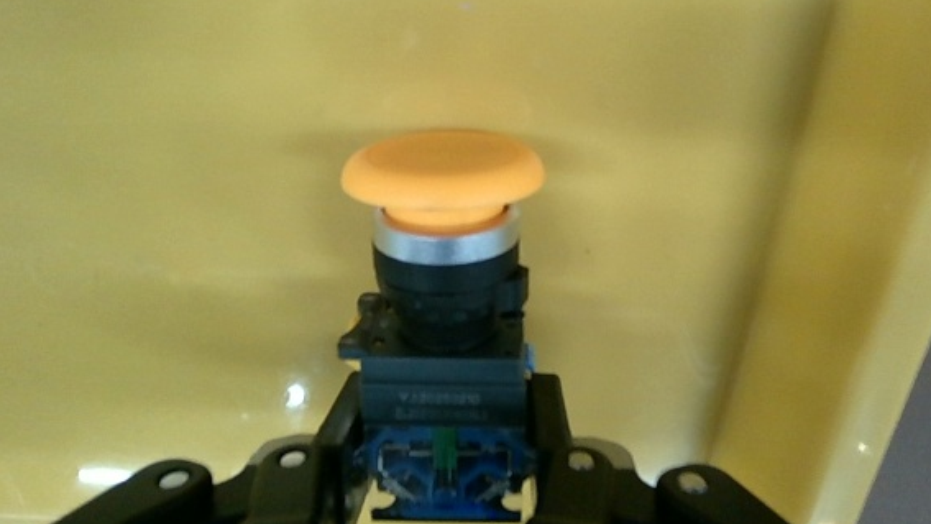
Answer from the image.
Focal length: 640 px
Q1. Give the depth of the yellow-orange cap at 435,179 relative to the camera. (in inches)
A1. 4.6in.

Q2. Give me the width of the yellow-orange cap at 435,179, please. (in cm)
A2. 3.8cm.

